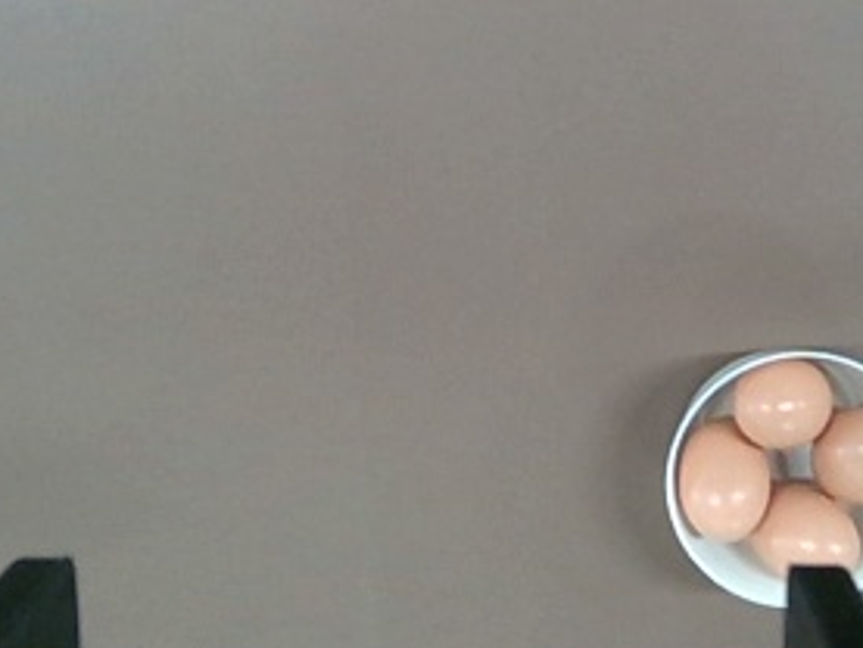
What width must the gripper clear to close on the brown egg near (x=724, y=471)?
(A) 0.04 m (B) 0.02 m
A
